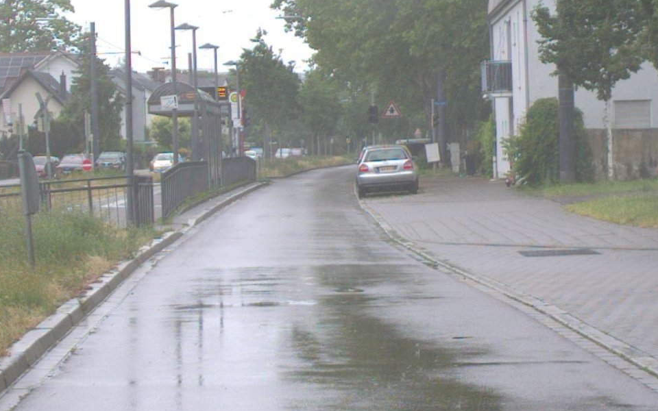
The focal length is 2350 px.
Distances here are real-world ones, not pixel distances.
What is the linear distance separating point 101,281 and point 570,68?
4482cm

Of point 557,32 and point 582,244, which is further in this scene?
point 557,32

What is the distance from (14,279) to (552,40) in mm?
47519

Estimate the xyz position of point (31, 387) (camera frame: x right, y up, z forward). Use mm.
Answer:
(-1878, -1140, 14811)

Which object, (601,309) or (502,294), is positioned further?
(502,294)

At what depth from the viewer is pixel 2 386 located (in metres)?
13.8

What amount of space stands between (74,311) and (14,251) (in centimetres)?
527

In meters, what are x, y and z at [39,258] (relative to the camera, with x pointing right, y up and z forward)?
(-2.80, -0.51, 22.70)

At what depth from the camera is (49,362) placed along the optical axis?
1589 cm

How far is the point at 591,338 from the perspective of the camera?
17.9 meters

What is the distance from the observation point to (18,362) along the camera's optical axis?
14.7 m

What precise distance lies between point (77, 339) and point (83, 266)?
15.2 ft

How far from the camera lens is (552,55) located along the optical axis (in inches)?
2627

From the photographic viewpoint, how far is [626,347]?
56.7 feet

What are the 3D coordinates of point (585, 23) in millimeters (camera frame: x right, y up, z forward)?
(6442, 4541, 59001)

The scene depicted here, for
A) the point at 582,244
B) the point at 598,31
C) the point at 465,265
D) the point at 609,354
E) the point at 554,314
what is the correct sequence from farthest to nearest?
the point at 598,31 → the point at 582,244 → the point at 465,265 → the point at 554,314 → the point at 609,354

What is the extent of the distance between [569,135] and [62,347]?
152 feet

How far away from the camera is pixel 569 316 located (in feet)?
64.7

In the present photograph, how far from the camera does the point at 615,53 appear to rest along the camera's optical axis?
5837 cm

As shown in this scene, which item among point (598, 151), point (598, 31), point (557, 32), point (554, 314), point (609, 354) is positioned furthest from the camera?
point (557, 32)

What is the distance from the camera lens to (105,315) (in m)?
20.8

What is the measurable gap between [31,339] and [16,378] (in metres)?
2.14

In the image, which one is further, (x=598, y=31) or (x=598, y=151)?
(x=598, y=151)
